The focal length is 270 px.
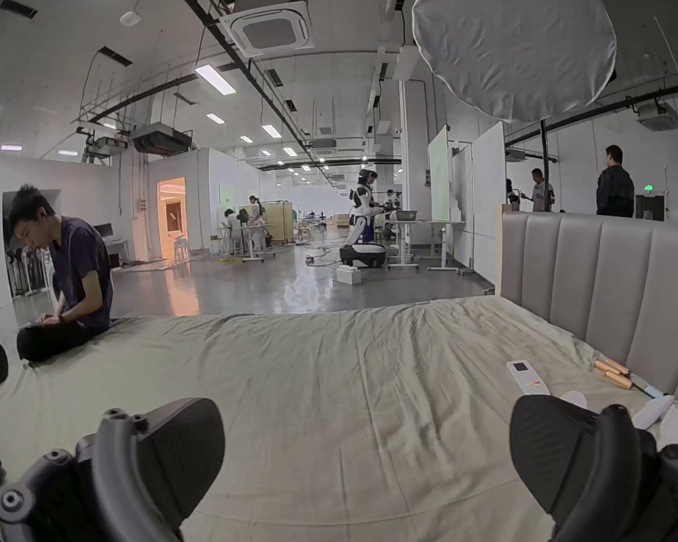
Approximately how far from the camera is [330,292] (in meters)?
3.053

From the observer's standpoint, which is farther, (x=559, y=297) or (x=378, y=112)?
(x=378, y=112)

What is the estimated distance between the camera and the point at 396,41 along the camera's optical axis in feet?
12.527

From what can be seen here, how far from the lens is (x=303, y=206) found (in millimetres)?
7029

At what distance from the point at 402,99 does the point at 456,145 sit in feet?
8.521

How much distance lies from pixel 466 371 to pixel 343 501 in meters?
0.382

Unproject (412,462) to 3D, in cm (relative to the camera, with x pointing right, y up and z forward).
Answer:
(9.9, -27.7, 31.1)

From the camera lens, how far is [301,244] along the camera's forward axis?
6.792 meters

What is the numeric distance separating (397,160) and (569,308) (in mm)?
6750

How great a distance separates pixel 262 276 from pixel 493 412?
4000mm

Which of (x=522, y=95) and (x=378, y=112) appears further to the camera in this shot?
(x=378, y=112)

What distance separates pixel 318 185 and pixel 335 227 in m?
1.273

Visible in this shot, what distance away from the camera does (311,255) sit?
532.1cm

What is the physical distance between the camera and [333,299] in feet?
9.093

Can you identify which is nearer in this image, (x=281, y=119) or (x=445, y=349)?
(x=445, y=349)

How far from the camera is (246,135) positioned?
6.922m

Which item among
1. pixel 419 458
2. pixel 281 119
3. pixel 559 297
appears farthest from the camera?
pixel 281 119

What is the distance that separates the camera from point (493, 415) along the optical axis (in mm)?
365

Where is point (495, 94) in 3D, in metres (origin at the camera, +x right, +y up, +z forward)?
(0.630, 0.748, 0.825)

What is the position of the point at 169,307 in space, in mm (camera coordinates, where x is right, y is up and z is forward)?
(-2089, -435, 2863)

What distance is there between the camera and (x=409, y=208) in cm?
550.1

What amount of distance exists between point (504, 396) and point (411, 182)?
5.678 meters

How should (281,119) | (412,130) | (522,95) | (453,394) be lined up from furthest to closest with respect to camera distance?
(281,119) → (412,130) → (522,95) → (453,394)
